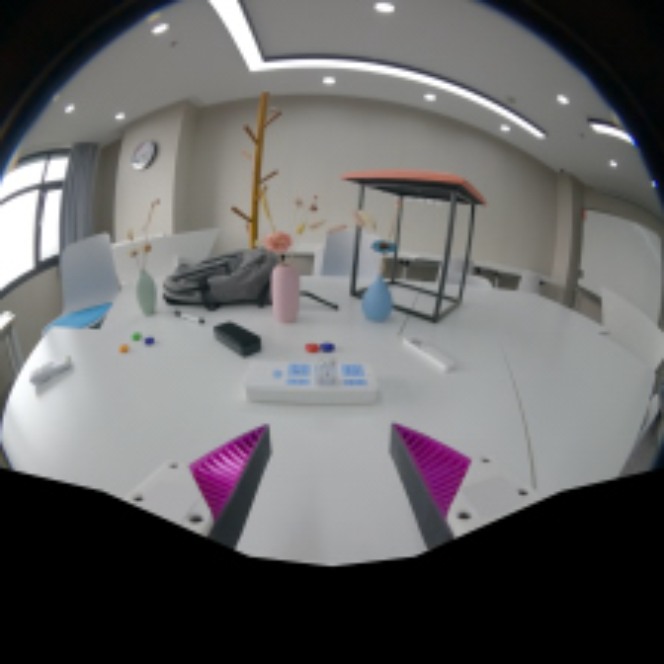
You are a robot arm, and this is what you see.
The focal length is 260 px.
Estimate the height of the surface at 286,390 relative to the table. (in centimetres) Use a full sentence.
Relative to the table, the height of the surface at 286,390 is 2.5 centimetres.
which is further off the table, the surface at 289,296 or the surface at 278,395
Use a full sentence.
The one that's higher is the surface at 289,296.
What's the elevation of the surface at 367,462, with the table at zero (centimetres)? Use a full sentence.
The surface at 367,462 is 0.0 centimetres above the table.
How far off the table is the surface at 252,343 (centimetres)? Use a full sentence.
Measured up from the table, the surface at 252,343 is at 2.3 centimetres.
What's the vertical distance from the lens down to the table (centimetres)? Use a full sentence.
The lens's height over the table is 26.4 centimetres.
